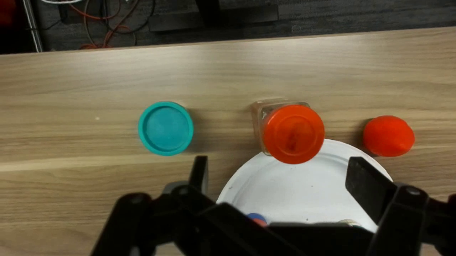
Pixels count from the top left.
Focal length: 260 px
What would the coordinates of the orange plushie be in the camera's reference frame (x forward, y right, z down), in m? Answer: (0.251, 0.153, 0.007)
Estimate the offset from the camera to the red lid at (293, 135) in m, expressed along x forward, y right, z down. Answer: (0.186, 0.046, 0.004)
